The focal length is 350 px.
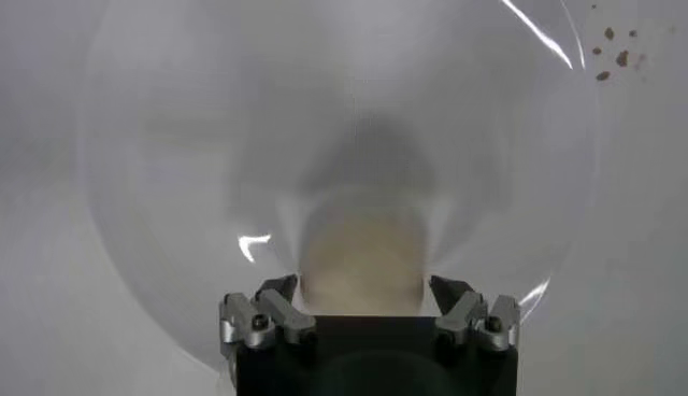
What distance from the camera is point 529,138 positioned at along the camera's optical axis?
0.792ft

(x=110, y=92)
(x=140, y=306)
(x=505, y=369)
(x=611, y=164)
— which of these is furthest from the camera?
(x=611, y=164)

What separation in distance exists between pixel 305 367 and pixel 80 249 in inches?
7.55

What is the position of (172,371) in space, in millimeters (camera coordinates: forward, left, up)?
(242, 122, -119)

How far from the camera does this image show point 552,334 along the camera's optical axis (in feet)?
0.860

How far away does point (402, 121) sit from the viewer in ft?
0.778

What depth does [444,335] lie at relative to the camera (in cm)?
15.1

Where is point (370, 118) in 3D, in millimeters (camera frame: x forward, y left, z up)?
(235, -15, 54)

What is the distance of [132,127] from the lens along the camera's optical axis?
0.705ft

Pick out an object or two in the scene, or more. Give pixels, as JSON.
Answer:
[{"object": "baozi", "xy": [363, 253]}]

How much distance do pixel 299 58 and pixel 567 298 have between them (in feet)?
0.844

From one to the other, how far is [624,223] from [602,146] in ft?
0.196

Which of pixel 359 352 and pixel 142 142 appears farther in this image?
pixel 142 142

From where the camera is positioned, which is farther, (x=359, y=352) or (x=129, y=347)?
(x=129, y=347)

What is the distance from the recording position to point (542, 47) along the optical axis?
229 mm

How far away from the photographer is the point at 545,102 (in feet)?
0.775

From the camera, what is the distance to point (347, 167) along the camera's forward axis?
23.7 centimetres

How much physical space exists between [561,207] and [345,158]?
0.517ft
